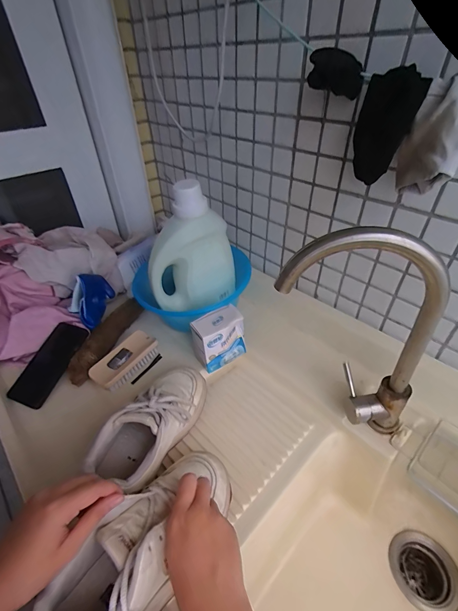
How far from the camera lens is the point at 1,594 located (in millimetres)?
235

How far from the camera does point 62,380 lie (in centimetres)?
53.7

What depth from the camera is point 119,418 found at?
391mm

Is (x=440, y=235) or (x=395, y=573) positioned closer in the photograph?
(x=440, y=235)

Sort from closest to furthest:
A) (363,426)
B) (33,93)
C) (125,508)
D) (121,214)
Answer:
(125,508) < (363,426) < (33,93) < (121,214)

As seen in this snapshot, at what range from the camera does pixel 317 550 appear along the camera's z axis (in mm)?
513

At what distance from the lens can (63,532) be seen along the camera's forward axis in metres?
0.26

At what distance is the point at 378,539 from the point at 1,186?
3.573 feet

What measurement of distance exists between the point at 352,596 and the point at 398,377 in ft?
1.23

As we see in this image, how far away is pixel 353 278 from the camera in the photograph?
1.853 ft

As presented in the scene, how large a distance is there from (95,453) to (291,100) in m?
0.61

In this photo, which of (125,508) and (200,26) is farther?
(200,26)

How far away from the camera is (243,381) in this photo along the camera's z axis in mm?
580

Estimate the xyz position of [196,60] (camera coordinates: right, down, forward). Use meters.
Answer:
(-0.065, -0.496, 0.595)

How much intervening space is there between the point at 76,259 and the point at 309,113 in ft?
1.74

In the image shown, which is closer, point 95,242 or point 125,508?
point 125,508

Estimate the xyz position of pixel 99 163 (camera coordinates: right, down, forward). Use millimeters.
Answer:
(-352, -386, 798)

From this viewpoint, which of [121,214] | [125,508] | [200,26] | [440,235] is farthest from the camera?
[121,214]

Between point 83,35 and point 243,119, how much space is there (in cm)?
35.6

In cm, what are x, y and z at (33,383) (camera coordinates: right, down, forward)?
(-36.1, 14.4, 54.2)

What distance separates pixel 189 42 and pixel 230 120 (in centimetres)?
17.0

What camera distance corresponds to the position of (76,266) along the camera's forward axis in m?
0.63

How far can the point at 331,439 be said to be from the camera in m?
0.50
